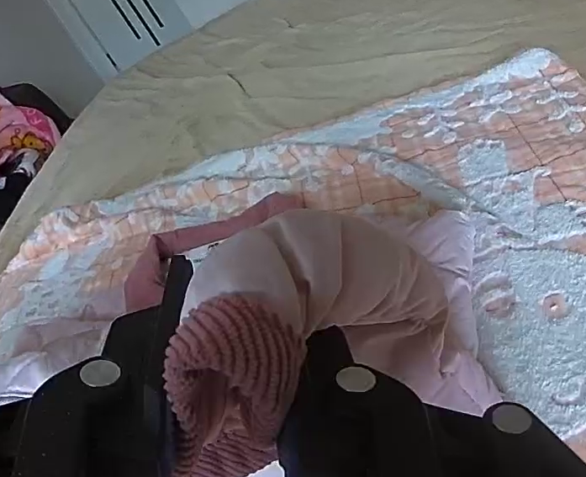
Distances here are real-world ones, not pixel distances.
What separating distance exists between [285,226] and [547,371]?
0.312m

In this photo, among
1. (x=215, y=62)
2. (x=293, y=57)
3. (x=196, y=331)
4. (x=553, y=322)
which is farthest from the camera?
(x=215, y=62)

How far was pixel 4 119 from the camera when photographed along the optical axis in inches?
80.81

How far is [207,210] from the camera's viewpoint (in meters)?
0.719

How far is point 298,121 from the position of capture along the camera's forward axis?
81.3 cm

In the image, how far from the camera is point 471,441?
78 mm

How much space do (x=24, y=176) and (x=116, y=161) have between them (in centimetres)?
105.7

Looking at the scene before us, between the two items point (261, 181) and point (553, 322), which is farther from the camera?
point (261, 181)

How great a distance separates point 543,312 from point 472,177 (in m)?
0.191

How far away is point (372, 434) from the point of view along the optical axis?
0.075m

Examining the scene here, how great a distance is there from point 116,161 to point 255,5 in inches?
29.80

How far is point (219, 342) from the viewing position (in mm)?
88

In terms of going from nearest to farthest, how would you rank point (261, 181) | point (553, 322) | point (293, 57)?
point (553, 322)
point (261, 181)
point (293, 57)

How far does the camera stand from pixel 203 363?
8.6 centimetres

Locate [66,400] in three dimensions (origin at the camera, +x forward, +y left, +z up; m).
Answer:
(0.074, 0.034, -0.027)

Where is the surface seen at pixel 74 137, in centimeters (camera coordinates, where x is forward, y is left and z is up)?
(135.2, 61.9, 27.5)

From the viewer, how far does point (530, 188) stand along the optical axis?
47.2 centimetres

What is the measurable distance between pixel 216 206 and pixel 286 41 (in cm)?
57.7

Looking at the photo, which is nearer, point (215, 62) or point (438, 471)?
point (438, 471)

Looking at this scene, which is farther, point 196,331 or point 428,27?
point 428,27

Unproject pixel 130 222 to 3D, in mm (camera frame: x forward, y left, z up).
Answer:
(780, 252, 21)

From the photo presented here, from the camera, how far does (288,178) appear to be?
2.222ft

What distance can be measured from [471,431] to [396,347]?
0.065 m
